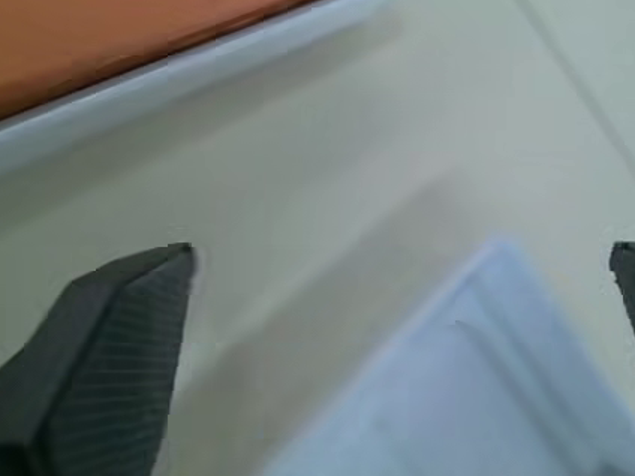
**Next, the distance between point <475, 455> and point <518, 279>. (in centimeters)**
~5.2cm

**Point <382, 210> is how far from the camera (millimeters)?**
~170mm

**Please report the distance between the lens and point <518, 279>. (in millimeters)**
~175mm

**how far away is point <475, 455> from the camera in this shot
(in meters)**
~0.159m

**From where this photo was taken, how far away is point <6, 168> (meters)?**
~0.124m

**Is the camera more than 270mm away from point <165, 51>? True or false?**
false

